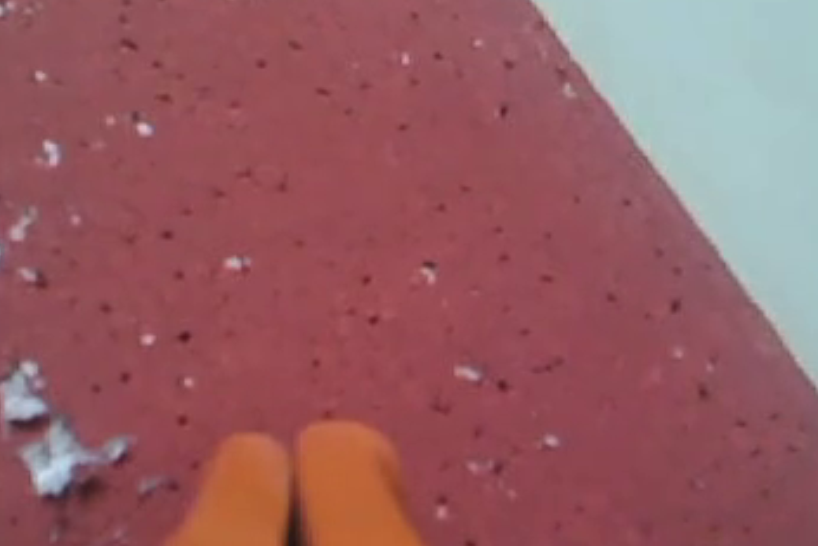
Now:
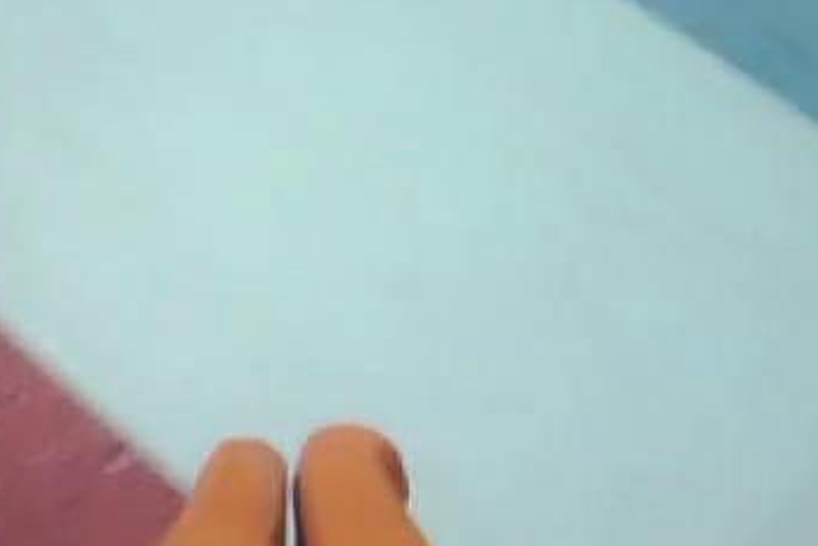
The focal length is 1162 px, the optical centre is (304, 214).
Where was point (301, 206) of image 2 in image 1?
out of view
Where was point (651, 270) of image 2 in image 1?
out of view
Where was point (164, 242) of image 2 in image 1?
out of view
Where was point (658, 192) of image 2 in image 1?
out of view
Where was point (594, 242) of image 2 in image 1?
out of view
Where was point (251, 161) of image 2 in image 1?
out of view
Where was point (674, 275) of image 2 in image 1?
out of view
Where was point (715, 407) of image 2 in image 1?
out of view
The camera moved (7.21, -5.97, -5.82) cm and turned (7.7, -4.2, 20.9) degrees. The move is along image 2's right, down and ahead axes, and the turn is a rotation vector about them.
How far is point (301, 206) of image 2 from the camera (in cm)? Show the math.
Match in image 1: out of view, so can't triangulate
Estimated depth ≈ 28.3 cm
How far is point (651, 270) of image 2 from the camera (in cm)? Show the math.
Match in image 1: out of view, so can't triangulate
Estimated depth ≈ 27.0 cm
